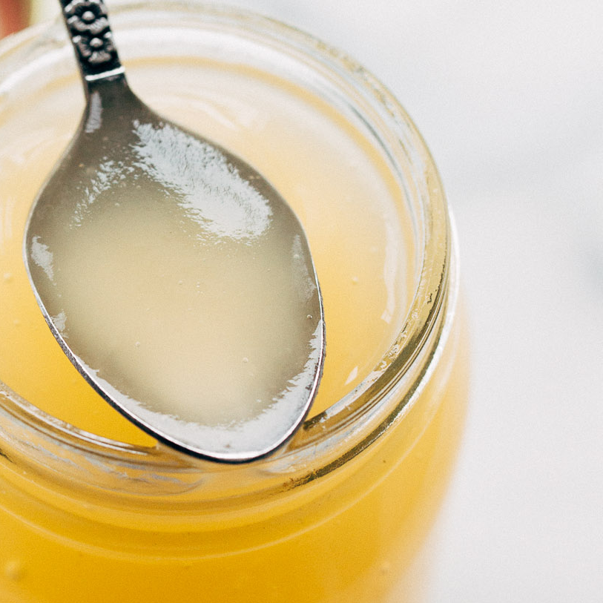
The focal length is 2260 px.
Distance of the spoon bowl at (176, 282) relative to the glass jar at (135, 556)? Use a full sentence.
The actual distance between the glass jar at (135, 556) and the spoon bowl at (176, 282) is close to 35 millimeters.

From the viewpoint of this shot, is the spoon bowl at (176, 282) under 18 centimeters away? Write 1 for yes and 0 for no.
0

